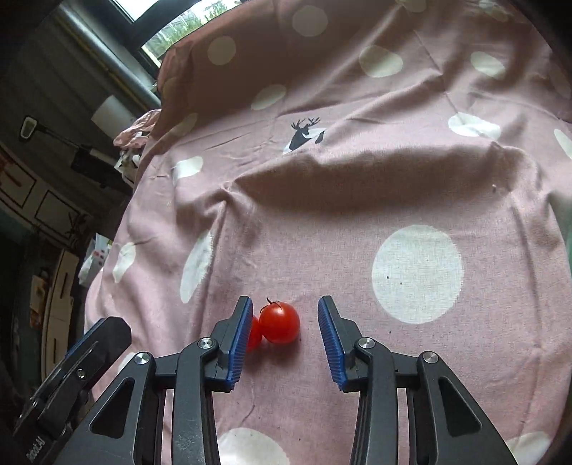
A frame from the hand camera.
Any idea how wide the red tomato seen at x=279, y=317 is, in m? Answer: 0.027 metres or so.
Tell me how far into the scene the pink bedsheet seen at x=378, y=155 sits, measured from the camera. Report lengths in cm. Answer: Around 14.4 centimetres.
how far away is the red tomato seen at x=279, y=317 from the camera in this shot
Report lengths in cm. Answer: Somewhere near 13.4 centimetres.
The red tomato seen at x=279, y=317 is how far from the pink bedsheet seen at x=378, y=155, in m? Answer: ~0.134 metres
